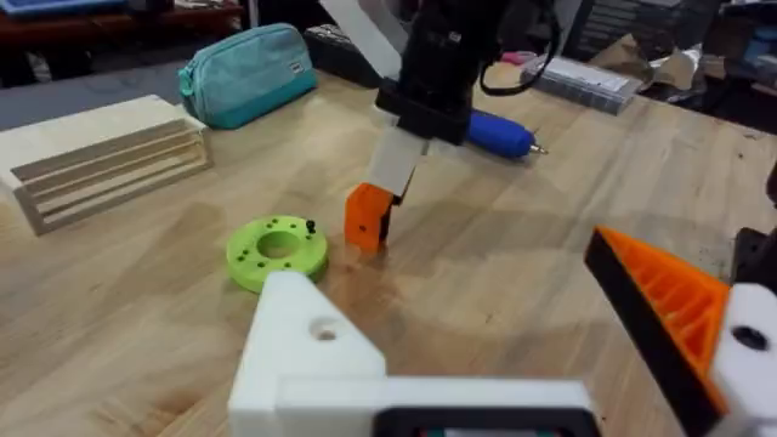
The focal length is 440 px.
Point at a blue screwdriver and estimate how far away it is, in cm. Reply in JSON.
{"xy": [498, 134], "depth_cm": 58.5}
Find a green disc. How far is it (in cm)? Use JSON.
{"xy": [273, 244], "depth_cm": 40.9}
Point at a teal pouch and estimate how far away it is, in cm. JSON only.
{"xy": [249, 73], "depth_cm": 60.2}
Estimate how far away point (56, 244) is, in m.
0.394
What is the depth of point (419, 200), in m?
0.504
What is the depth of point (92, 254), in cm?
38.8
